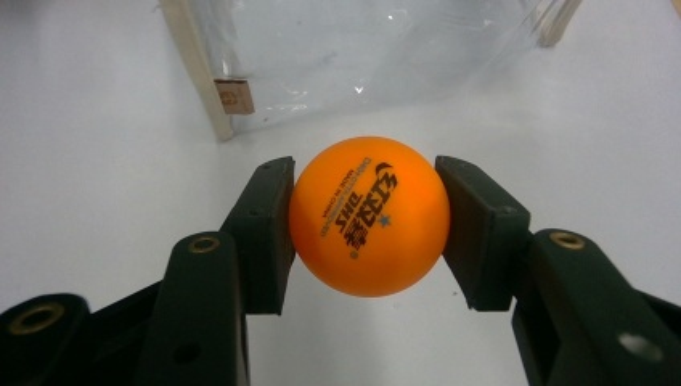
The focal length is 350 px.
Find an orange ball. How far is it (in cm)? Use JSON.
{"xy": [370, 205], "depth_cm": 8.4}
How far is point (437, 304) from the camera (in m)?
0.21
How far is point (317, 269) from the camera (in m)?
0.09
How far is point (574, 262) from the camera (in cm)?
6.5
